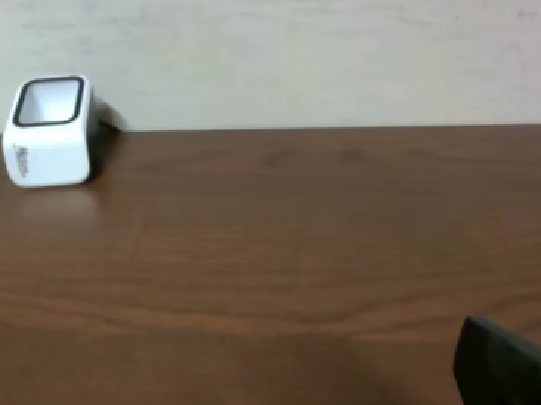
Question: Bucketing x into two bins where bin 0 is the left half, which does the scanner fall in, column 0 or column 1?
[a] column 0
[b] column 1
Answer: a

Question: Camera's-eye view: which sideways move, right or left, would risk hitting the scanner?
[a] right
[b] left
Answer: b

